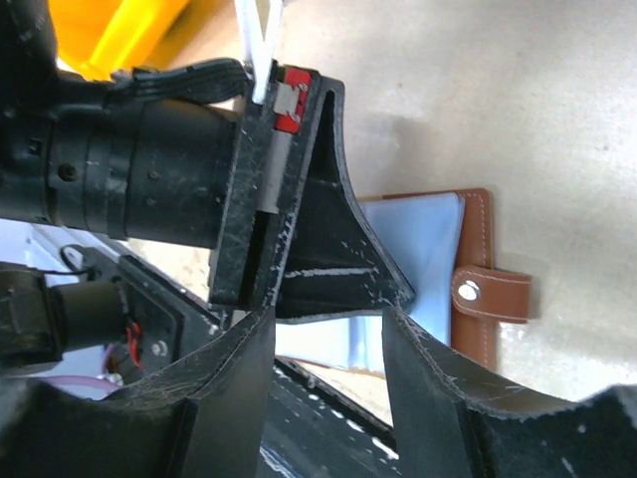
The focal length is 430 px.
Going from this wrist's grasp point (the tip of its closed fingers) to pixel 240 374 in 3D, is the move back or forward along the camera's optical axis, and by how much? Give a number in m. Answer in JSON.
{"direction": "back", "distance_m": 0.058}

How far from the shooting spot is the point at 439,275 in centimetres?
21.0

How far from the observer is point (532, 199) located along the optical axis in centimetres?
18.9

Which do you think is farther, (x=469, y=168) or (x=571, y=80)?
(x=469, y=168)

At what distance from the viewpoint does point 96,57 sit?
0.35m

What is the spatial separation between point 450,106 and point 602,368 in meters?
0.14

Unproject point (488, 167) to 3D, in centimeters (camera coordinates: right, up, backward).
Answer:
(8.0, 3.3, -20.1)

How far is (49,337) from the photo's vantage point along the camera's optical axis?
0.35 metres

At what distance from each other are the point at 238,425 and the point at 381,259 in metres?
0.13

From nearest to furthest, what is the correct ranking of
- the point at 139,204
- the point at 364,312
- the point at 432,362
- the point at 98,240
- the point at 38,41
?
the point at 432,362 → the point at 38,41 → the point at 139,204 → the point at 364,312 → the point at 98,240

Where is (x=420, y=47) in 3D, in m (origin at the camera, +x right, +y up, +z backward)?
(0.053, 0.099, -0.221)

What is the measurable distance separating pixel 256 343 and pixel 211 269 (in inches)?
2.40

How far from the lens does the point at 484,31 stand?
19.9 cm

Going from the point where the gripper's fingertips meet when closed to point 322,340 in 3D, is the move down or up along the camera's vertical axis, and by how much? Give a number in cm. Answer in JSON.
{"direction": "down", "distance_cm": 3.6}

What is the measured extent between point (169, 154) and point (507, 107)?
0.484 ft

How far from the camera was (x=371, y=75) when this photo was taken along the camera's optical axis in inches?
9.52

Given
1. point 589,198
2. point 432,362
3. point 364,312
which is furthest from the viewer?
point 364,312

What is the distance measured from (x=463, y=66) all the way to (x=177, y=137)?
0.14 meters

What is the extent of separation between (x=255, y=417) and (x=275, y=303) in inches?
3.03

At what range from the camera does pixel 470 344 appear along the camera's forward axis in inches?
8.10

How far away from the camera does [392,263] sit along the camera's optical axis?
0.661 feet

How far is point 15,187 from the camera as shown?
0.14 m

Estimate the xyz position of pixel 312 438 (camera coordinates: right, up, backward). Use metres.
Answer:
(-0.004, -0.131, -0.281)

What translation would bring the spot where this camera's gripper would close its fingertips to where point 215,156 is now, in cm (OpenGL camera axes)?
(-3.8, 5.7, -0.4)

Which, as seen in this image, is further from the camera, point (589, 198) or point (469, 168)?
point (469, 168)

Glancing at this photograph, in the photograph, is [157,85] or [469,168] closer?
[157,85]

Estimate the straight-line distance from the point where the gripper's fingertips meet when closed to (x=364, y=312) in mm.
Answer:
63
